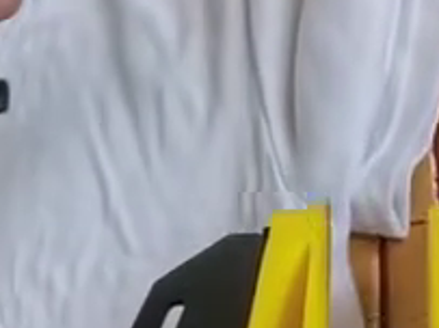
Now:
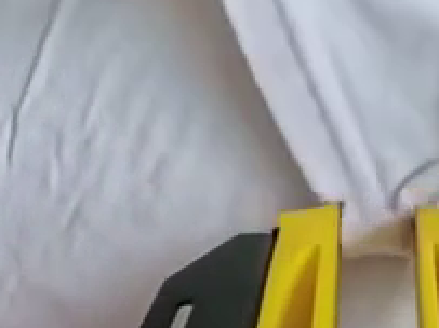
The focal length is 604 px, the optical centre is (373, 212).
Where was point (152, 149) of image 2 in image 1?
[58, 297]
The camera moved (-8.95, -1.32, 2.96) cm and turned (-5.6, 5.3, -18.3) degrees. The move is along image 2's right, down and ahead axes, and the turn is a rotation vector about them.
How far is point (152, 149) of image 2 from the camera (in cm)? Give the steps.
Match in image 1: (58, 297)
Lens distortion: too large to triangulate
Estimated depth ≈ 21.4 cm
